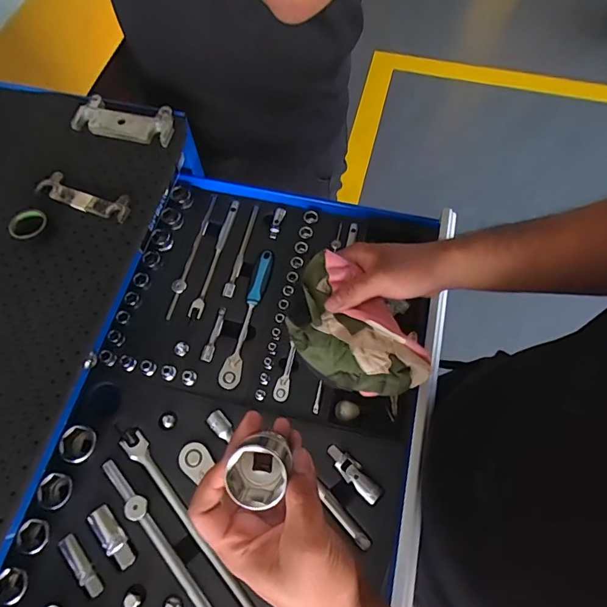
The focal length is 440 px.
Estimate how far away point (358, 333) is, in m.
0.42
